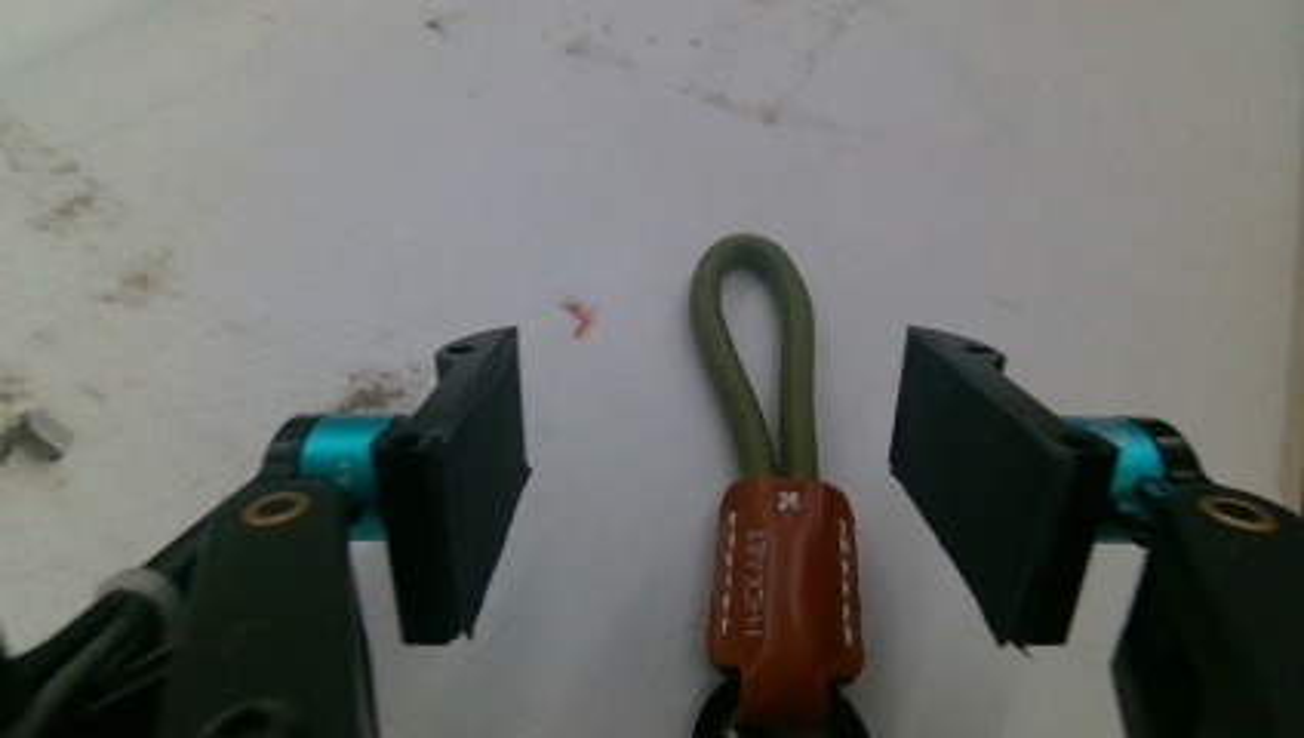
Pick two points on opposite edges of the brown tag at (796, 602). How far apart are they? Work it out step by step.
Actual span: about 2.5 cm
Opposite edges: (711, 602), (859, 602)
Span in pixels = 859 - 711 = 148 px
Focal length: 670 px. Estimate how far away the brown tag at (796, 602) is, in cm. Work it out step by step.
Depth = focal length * actual span / span in pixels = 670 * 2.5 / 148 = 11.3 cm
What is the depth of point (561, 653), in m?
0.12
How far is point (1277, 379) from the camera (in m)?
0.15
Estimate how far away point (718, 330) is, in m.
0.15
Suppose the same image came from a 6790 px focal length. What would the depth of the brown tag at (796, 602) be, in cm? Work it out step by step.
Depth = focal length * actual span / span in pixels = 6790 * 2.5 / 148 = 114.7 cm
